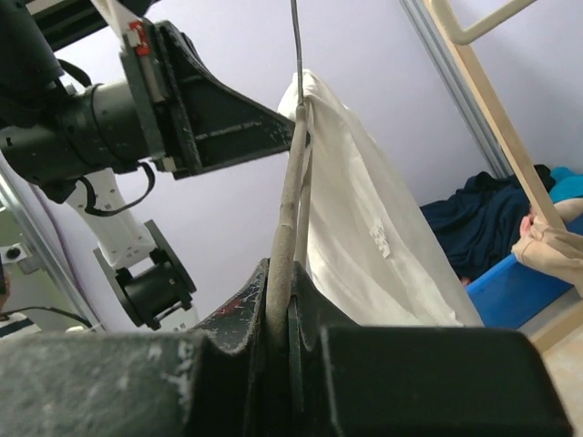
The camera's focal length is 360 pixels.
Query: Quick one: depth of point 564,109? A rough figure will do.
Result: ~689 millimeters
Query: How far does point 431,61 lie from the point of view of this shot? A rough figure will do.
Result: ~885 millimeters
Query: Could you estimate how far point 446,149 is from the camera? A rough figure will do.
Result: ~896 millimeters
